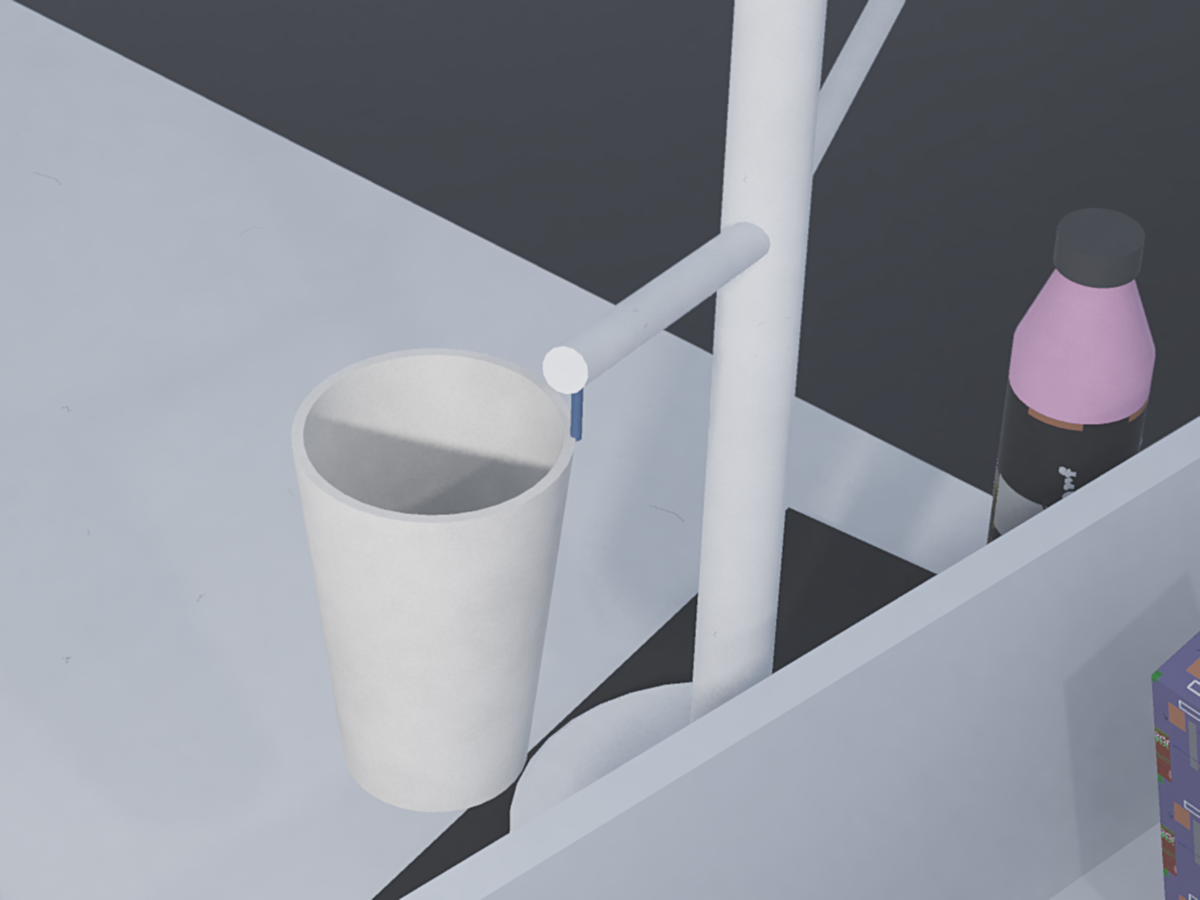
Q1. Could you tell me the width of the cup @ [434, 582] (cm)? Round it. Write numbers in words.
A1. Six centimetres.

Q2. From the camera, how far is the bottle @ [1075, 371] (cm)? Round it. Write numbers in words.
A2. One hundred fourteen centimetres.

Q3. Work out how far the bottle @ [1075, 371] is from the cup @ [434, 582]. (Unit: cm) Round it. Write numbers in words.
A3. Thirty-seven centimetres.

